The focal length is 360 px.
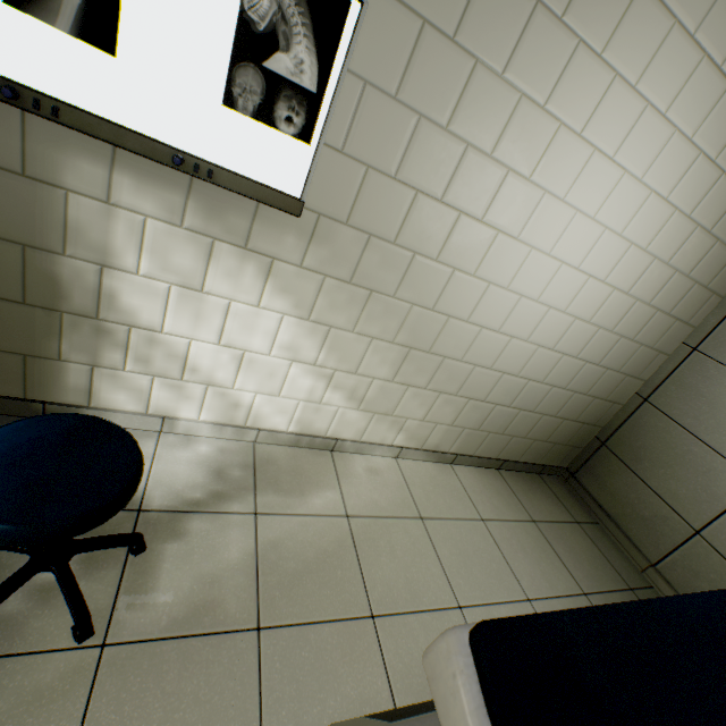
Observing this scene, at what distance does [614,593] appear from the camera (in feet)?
7.70

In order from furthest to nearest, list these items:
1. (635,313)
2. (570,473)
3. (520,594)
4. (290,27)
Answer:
(570,473), (635,313), (520,594), (290,27)

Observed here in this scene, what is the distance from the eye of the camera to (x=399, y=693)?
1399mm

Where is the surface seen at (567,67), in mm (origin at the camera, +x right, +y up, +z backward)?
(846, 1221, -1500)

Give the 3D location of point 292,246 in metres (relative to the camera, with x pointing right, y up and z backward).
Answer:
(-0.32, 0.52, -1.61)

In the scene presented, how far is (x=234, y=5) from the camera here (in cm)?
108

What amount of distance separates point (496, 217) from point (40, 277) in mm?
1997

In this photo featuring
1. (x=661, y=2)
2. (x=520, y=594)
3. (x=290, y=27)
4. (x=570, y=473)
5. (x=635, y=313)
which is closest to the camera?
(x=290, y=27)

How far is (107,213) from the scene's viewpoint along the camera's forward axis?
1372mm

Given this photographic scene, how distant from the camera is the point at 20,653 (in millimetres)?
1088

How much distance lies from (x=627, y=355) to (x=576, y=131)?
1716 mm

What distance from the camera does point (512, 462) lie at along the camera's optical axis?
9.89ft

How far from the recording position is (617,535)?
9.28ft

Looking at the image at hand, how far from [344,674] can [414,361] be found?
148 cm

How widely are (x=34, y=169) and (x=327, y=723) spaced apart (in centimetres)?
215

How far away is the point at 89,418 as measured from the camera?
1.19m

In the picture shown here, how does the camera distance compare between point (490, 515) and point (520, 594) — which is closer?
point (520, 594)

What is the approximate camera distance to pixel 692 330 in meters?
2.69

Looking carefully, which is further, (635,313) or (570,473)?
(570,473)

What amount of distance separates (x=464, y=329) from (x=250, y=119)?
4.81 ft

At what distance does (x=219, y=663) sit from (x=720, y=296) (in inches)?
142

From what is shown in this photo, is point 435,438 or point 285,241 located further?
point 435,438

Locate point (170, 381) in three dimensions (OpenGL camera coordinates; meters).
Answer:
(-0.97, -0.09, -1.83)
